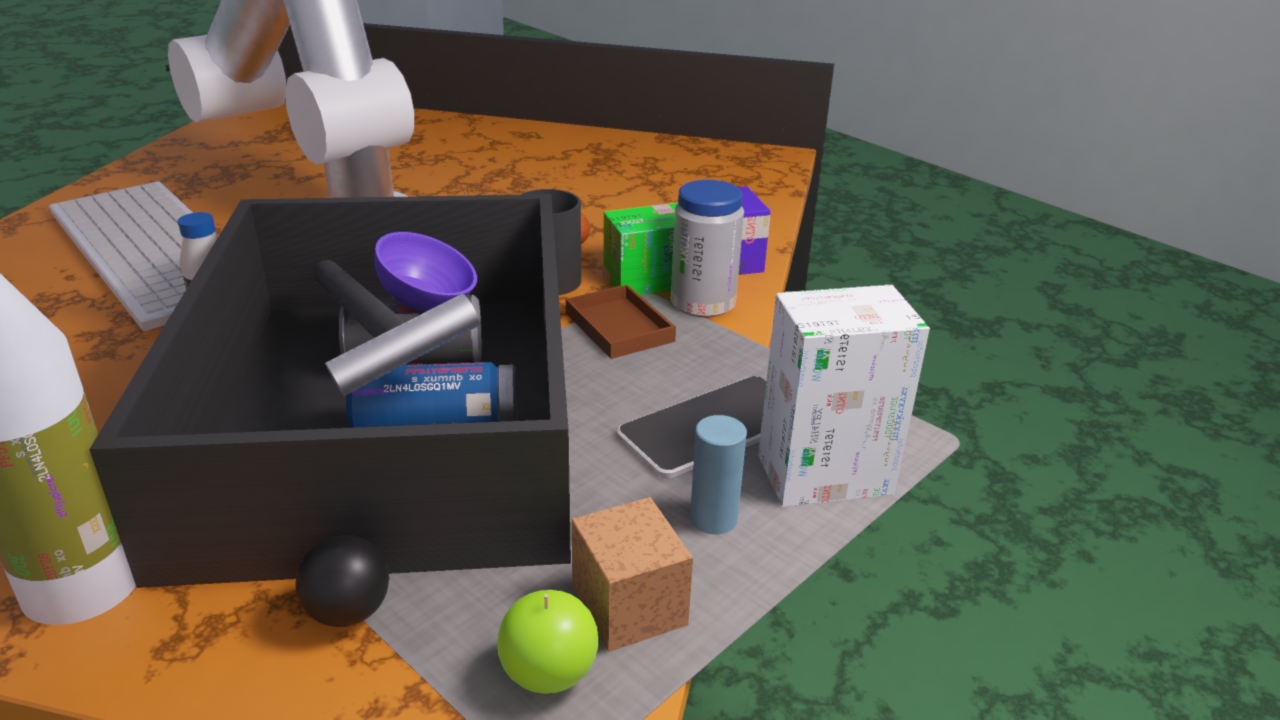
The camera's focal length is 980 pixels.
Quick one: depth of the point at <578, 462> (centimeters)? No need to be exact. Say it as you would aloud. -> Eighty-one centimetres
which one closer to camera, the ball at <342, 581> or the bowl at <422, 270>? -> The ball
Range to the box at <839, 393> (centimeters)? No need to be exact. Say it as you would aloud. -> Seventy-two centimetres
how far away is the phone at <678, 421> from the camera in this shot
In centimeters, please. No need to be exact. Say it as you would aloud. -> Eighty-five centimetres
